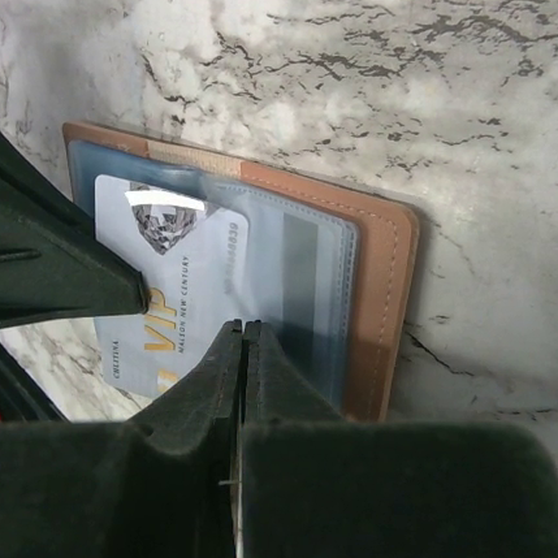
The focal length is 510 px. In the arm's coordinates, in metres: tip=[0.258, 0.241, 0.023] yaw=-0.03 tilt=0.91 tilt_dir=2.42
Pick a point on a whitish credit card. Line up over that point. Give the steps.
Whitish credit card: at (173, 279)
Spot straight below the gripper: (284, 320)
Offset right in the image ≈ -0.032 m
Offset up in the image ≈ 0.010 m
Image right, in the arm's axes = (cos(yaw), sin(yaw)) = (cos(-0.03), sin(-0.03)) = (1.000, -0.030)
Image up, in the arm's axes = (-sin(yaw), cos(yaw)) = (0.030, 1.000)
Move = offset right · image right + offset up · image up = -0.032 · (1.000, -0.030) + 0.010 · (0.030, 1.000) = (-0.032, 0.011) m
New position = tip + move = (0.258, 0.241) + (-0.032, 0.011) = (0.226, 0.252) m
Distance to move = √((-0.032)² + 0.011²) = 0.034 m
Lined up before moving (within 0.02 m)? 0.034 ≥ 0.02, so no
